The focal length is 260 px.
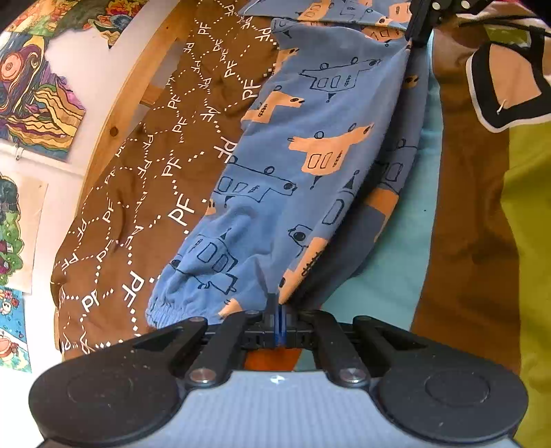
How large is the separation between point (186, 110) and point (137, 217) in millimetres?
226

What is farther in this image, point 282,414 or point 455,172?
point 455,172

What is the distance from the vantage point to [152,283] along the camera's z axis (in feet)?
0.735

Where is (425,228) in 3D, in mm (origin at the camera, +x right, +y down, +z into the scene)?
(94, -8, 148)

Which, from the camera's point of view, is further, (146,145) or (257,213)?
(146,145)

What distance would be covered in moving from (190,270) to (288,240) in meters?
0.084

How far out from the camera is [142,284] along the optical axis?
0.738 ft

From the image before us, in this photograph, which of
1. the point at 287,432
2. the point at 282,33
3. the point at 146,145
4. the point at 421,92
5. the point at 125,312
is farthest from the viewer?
the point at 146,145

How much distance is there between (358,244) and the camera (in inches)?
6.25

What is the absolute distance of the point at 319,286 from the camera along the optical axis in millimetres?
164

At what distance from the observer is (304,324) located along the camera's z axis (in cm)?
10.4

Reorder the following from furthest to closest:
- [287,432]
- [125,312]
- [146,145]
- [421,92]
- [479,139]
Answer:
[146,145], [125,312], [421,92], [479,139], [287,432]

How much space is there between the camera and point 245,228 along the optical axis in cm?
21.1

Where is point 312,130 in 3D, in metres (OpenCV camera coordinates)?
(0.028, -0.100, 0.216)

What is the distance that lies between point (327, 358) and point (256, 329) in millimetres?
37

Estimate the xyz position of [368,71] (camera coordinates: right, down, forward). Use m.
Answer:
(0.082, -0.157, 0.189)

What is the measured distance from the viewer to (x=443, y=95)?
148 millimetres

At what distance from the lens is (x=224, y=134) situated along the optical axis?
0.303 meters

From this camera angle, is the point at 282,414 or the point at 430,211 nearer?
the point at 282,414

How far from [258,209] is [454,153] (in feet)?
0.535

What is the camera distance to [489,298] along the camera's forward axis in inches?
4.09

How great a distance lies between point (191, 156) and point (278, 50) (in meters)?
0.185

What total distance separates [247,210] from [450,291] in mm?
167
